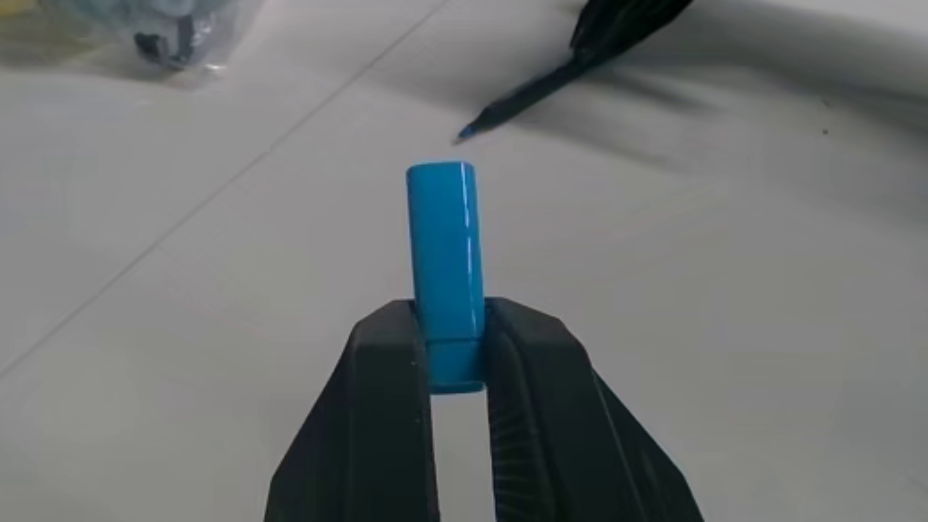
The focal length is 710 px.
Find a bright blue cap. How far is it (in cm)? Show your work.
Location: (442, 186)
Endpoints: (440, 163), (455, 393)
Size in the image = √((455 - 440)² + (393 - 163)²) = 230 px
Real size ≈ 3.4 cm
Distance = focal length · real size / size in the image = 710 · 3.4 / 230 = 10.5 cm
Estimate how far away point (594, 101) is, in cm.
33.0
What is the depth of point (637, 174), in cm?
29.0
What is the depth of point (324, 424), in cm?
7.3
